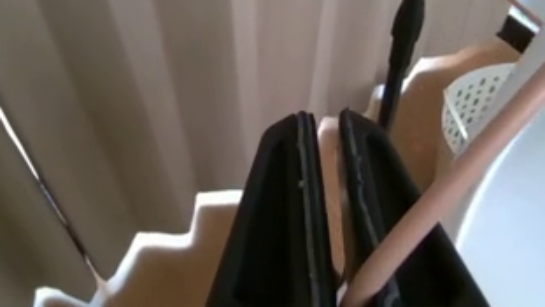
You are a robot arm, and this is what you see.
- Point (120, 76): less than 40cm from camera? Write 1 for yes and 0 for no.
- 0
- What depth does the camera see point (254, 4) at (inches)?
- Estimated at 38.4in.
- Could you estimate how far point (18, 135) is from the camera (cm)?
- It's 86.8cm away.
